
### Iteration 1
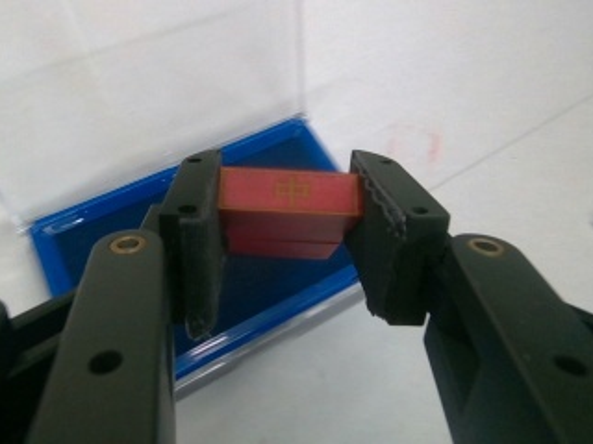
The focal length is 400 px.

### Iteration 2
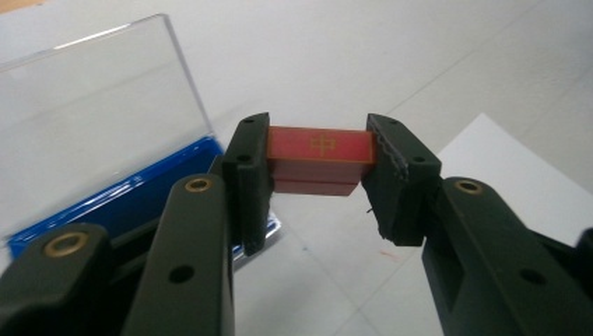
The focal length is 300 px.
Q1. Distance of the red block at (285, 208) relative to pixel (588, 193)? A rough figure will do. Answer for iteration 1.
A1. 8 in

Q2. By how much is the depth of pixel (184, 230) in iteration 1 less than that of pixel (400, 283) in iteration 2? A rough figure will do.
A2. 5 in

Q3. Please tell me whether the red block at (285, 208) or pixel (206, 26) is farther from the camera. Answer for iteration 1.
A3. pixel (206, 26)

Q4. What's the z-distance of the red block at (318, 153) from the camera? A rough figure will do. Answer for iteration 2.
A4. 4 in

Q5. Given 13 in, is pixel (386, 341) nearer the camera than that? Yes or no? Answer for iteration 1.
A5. yes

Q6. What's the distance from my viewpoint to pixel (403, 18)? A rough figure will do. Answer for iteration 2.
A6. 13 in

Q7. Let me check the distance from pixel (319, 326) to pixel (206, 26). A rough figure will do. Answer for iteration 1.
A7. 7 in

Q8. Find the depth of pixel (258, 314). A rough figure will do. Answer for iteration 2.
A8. 7 in

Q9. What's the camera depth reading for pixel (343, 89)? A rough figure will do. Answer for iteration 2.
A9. 11 in

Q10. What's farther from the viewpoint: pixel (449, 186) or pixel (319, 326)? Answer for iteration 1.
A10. pixel (449, 186)

